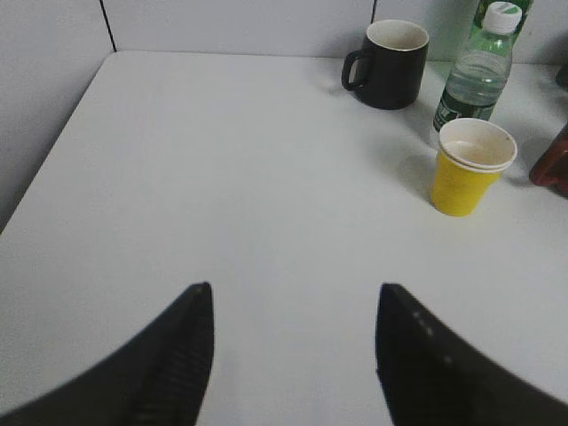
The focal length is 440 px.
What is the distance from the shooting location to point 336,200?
474mm

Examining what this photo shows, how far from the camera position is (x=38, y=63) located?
540 millimetres

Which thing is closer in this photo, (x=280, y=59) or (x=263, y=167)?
(x=263, y=167)

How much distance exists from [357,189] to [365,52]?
0.626ft

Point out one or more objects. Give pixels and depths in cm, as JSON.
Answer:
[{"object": "yellow paper cup", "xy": [470, 168], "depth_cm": 40.8}]

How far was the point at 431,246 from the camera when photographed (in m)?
0.43

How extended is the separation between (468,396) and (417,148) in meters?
0.49

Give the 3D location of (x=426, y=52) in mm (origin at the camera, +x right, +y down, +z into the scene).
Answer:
(183, -187, 565)

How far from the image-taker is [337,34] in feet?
2.17

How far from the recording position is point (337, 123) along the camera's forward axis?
1.872ft

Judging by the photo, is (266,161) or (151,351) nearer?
(151,351)

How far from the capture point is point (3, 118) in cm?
50.2

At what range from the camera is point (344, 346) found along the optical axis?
0.36m

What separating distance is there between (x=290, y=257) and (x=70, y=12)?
445 mm

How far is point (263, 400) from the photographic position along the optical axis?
329 mm

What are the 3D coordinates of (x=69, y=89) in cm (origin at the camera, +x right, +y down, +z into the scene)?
(-29.4, -15.0, 60.4)

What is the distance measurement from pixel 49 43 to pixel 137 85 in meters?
0.12

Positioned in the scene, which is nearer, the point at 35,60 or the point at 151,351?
the point at 151,351
